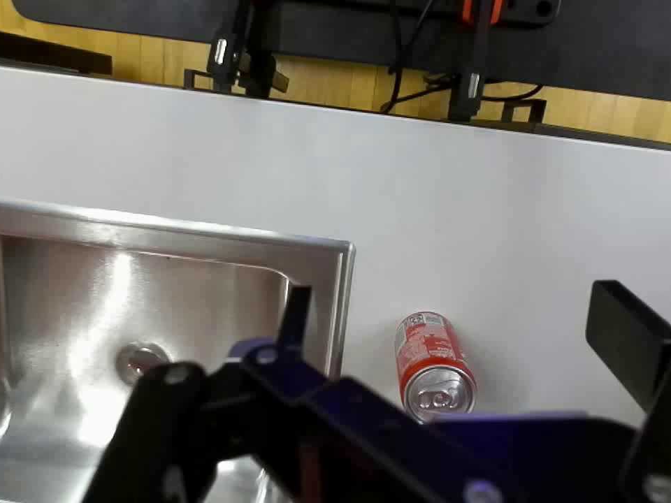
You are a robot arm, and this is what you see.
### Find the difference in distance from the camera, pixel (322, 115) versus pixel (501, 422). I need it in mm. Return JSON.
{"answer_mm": 347}

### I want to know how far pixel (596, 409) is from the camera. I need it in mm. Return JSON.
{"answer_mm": 470}

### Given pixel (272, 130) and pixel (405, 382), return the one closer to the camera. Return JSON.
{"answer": "pixel (405, 382)"}

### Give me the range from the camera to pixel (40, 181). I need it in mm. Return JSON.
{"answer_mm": 480}

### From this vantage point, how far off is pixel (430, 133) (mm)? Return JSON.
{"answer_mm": 437}

